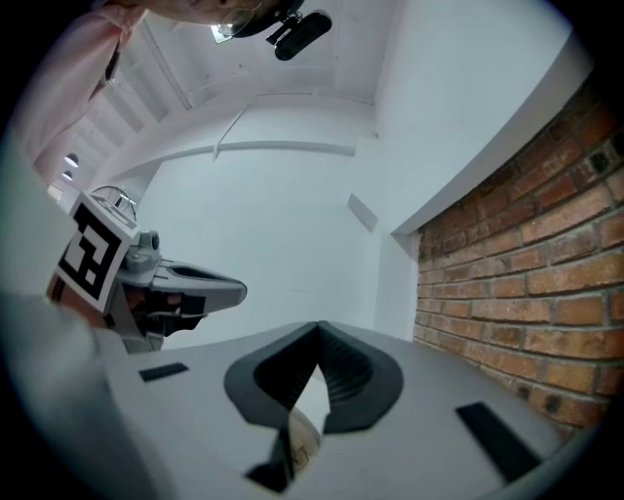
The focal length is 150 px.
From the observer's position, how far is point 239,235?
884mm

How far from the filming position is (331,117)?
112.8cm

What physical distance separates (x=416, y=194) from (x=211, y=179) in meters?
1.45

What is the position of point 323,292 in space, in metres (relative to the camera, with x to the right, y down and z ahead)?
(0.042, 0.244, 0.780)

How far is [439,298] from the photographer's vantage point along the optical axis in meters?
0.45

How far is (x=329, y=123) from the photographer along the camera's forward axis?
1098 millimetres

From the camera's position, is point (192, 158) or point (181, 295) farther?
point (192, 158)

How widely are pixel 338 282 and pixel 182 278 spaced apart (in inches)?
29.37

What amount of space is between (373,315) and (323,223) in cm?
58.8

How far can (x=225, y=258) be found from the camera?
84.4 cm

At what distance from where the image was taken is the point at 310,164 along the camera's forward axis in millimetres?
1036

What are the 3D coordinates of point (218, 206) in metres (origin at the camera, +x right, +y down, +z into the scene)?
(-0.716, -0.306, 0.952)

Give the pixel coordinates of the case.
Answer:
[298, 438]

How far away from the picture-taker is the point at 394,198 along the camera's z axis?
678 millimetres

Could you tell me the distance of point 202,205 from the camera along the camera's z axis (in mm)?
962

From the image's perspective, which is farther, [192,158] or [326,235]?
[192,158]

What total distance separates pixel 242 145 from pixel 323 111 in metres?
0.87

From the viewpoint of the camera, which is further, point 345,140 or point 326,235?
point 345,140
